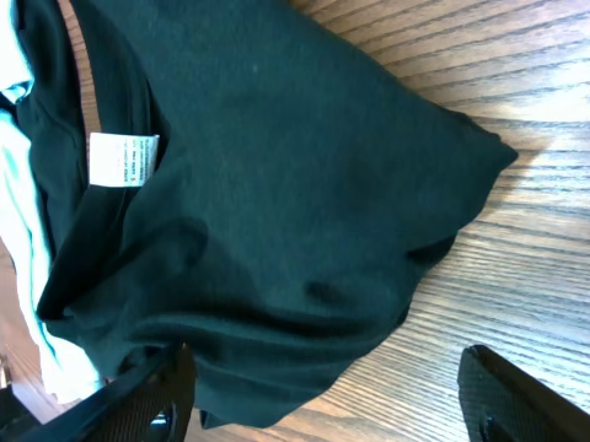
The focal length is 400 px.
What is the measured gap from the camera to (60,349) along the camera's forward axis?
0.463 metres

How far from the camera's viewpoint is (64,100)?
1.210 ft

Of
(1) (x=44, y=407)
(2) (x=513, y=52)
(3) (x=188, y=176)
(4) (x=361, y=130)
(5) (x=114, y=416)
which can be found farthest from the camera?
(1) (x=44, y=407)

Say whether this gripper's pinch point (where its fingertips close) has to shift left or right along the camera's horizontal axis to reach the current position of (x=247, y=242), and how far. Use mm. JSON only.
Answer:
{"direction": "left", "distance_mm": 25}

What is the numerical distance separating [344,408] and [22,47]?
0.400m

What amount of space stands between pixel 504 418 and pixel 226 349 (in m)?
0.119

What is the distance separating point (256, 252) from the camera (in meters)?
0.153

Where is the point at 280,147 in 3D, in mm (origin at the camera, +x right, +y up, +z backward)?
(-4, 25, -135)

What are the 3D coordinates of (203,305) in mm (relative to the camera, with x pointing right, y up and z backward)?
(-38, -35, -171)

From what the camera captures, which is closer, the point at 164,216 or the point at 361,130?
the point at 361,130

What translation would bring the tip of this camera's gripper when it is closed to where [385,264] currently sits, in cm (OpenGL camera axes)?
(2.3, 2.0, -3.8)

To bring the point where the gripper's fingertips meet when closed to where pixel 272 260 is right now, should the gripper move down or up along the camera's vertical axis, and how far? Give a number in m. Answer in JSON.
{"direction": "up", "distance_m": 0.020}

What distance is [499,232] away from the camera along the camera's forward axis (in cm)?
15.6

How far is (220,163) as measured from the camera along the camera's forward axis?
15.3 centimetres

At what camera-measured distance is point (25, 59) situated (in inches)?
14.44

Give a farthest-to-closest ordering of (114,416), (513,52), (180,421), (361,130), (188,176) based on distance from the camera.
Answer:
(188,176), (513,52), (361,130), (180,421), (114,416)

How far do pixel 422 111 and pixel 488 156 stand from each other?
25mm

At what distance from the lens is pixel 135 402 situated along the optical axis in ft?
0.229

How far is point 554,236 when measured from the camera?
0.470 ft

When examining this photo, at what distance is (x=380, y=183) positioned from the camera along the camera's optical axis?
0.408 feet

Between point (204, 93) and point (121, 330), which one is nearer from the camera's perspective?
point (204, 93)

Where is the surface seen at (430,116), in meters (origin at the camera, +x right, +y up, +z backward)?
(0.040, 0.031, -0.114)

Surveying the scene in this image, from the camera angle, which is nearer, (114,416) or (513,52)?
(114,416)

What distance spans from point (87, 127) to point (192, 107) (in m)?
0.276

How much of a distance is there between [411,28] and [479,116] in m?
0.049

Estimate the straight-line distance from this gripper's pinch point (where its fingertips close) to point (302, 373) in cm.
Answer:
7.8

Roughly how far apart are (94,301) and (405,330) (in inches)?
6.04
